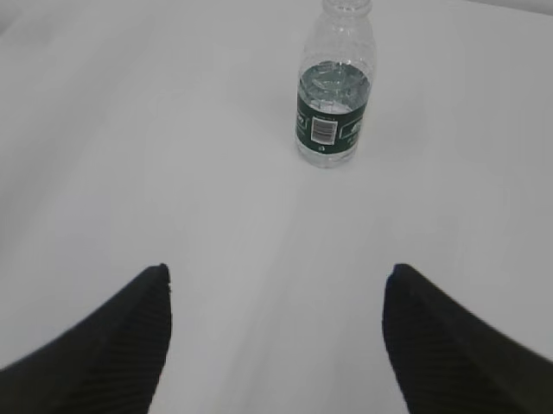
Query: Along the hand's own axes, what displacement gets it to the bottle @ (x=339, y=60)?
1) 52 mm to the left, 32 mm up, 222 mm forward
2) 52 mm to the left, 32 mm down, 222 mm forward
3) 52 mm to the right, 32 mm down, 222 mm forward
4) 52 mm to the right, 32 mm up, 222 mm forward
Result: 4) 52 mm to the right, 32 mm up, 222 mm forward
